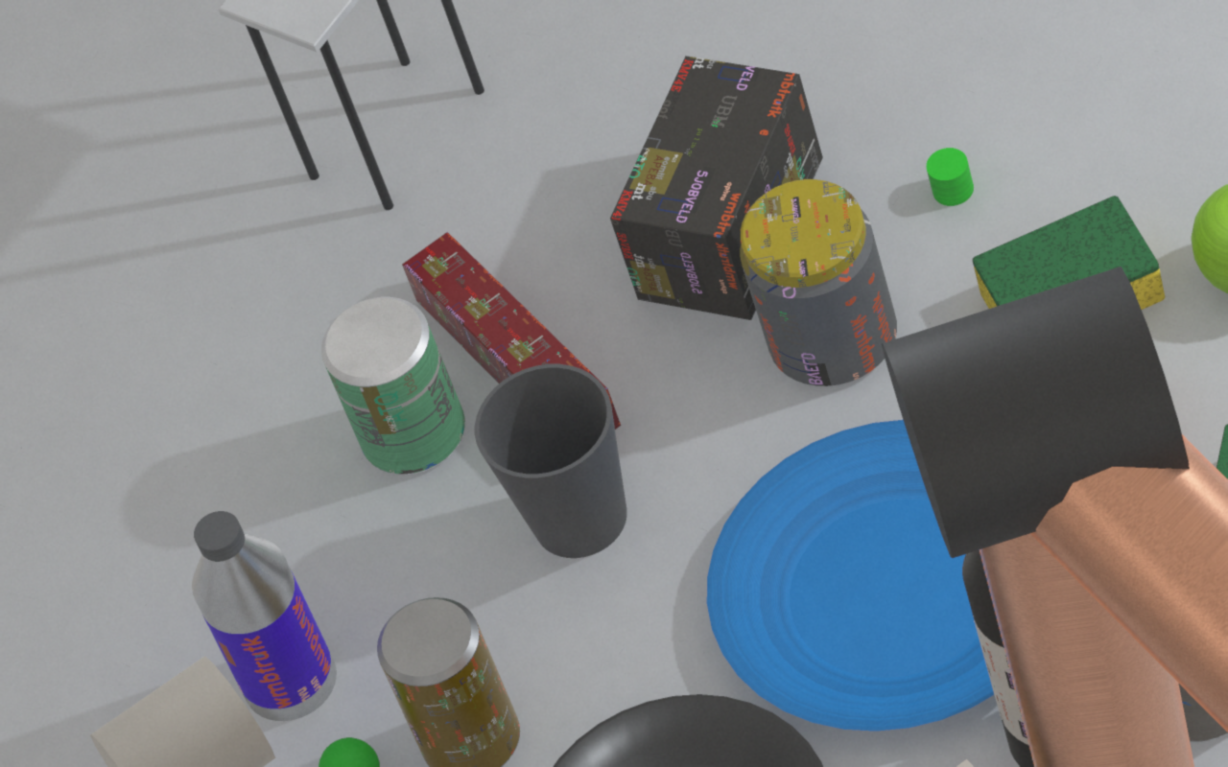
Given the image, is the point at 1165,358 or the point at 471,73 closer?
the point at 1165,358

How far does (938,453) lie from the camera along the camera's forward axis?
7.146ft

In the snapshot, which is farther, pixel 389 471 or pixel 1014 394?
pixel 389 471

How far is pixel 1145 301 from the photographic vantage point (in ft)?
10.201

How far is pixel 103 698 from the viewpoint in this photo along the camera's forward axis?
3.109m

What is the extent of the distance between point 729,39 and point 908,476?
1.399 feet

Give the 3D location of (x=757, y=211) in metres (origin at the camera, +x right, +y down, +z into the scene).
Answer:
(0.094, -0.113, 3.078)

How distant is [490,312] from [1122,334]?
3.441ft

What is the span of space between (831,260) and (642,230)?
0.526 feet

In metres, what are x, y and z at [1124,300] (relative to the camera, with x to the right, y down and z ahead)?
(0.240, -0.039, 2.192)

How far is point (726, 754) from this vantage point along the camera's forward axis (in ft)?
9.735

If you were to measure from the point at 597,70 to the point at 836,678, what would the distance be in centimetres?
57.2

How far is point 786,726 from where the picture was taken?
116.35 inches

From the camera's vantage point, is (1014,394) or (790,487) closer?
(1014,394)

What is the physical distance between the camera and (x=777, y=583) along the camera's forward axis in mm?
3039

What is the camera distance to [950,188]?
10.464 ft

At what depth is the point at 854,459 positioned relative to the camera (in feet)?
10.089

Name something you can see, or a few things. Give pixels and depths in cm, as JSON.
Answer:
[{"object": "can", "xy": [448, 685], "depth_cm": 291.7}]
